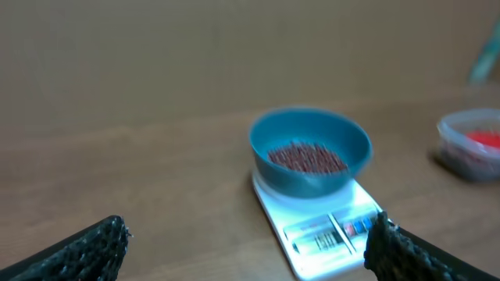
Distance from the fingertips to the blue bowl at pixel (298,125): 35.3cm.
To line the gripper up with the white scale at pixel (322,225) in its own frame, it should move 9.4cm to the right and 17.4cm down.
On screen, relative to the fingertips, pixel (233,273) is lower.
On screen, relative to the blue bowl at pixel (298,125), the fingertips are lower.
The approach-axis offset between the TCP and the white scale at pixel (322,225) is 17.9cm.
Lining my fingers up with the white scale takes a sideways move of 9.4cm to the right.
